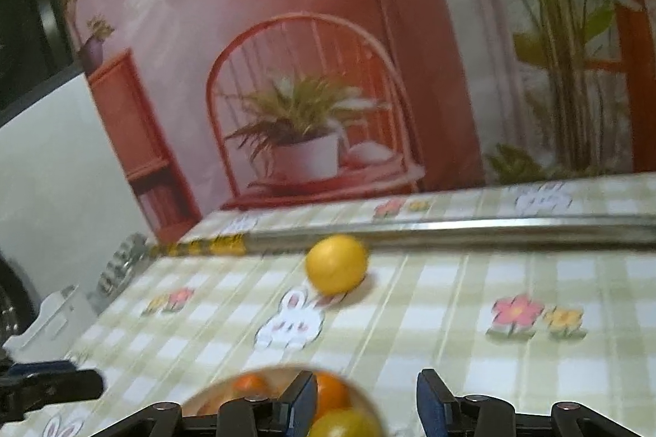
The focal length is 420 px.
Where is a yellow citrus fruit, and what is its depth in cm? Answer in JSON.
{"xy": [336, 265], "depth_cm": 39.0}
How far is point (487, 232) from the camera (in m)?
0.399
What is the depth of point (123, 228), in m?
1.301
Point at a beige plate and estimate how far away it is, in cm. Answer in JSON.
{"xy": [277, 376], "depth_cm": 30.6}
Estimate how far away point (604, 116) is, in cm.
58.9
